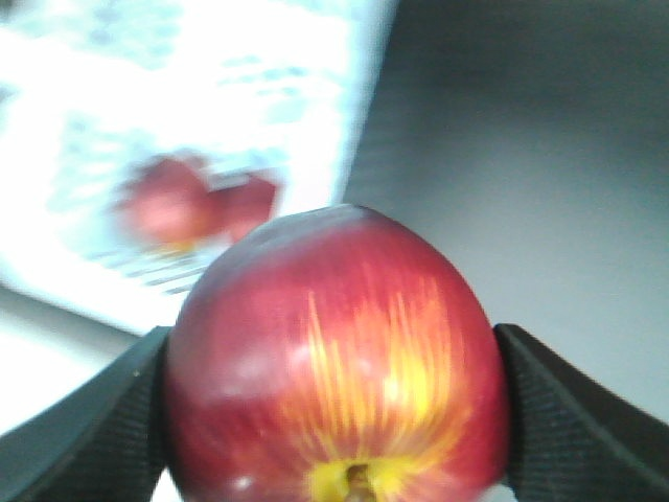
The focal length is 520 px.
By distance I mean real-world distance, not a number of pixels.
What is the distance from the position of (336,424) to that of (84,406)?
0.040 meters

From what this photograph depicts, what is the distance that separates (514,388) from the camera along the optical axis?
0.101 metres

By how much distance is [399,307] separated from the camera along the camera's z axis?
3.71 inches

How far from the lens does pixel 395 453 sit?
91mm

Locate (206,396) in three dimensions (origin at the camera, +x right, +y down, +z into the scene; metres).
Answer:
(-0.023, 0.029, 0.091)

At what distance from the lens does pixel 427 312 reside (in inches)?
3.76

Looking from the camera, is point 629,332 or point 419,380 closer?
point 419,380

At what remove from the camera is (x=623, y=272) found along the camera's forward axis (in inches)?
13.78

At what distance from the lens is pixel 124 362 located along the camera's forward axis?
3.80 inches

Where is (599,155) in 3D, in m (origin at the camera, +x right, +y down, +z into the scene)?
(0.179, -0.054, 0.354)

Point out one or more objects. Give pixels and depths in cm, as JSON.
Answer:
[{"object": "red apple", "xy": [335, 366], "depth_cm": 8.7}]

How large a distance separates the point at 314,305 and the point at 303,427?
20 millimetres

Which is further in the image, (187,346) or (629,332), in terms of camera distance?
(629,332)

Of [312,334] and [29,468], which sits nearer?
[29,468]

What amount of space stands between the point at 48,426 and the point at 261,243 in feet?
0.165

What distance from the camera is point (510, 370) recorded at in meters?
0.103

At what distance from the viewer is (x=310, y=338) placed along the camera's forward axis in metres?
0.089
